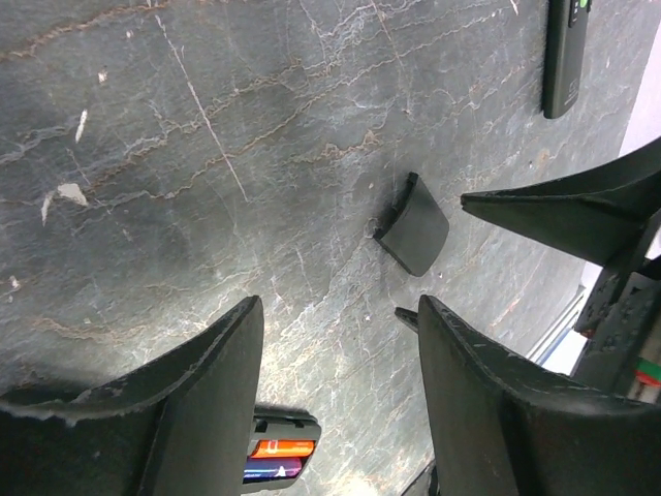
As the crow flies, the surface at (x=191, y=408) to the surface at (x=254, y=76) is 10.3cm.
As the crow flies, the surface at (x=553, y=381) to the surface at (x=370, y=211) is 14.0cm.
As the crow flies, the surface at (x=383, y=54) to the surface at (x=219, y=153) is 8.3cm.
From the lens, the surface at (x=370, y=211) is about 20.9cm away.
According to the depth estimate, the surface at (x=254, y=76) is 14.1cm from the camera.
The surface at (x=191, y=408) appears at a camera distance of 7.8cm.
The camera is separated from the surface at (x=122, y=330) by 14.0cm.
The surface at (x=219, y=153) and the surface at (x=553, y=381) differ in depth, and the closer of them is the surface at (x=553, y=381).
